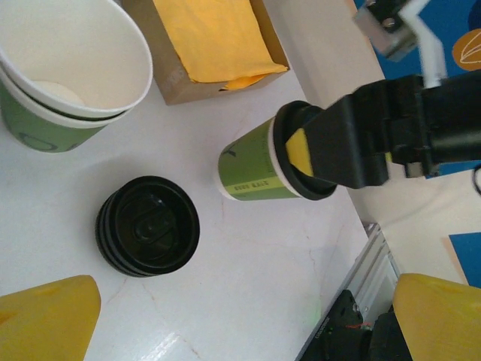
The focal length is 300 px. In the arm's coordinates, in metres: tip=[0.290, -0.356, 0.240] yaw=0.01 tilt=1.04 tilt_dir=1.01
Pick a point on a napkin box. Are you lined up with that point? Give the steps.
Napkin box: at (210, 45)
Where the gripper would land, going straight down: (69, 293)
Error right in the image ~ 0.099 m
Error up in the image ~ 0.298 m
Image right, in the arm's axes = (cos(yaw), sin(yaw)) = (cos(0.01), sin(0.01)) = (1.000, 0.010)
Image up, in the arm's axes = (-sin(yaw), cos(yaw)) = (-0.010, 1.000)
Move = error right * image right + error up * image up = 0.099 * (1.000, 0.010) + 0.298 * (-0.010, 1.000) = (0.096, 0.299) m
Target = tip + move = (0.290, -0.356) + (0.096, 0.299) = (0.386, -0.057) m
Distance to move = sqrt(0.096**2 + 0.299**2) = 0.314 m
Lined up (within 0.02 m)? 0.314 >= 0.02, so no
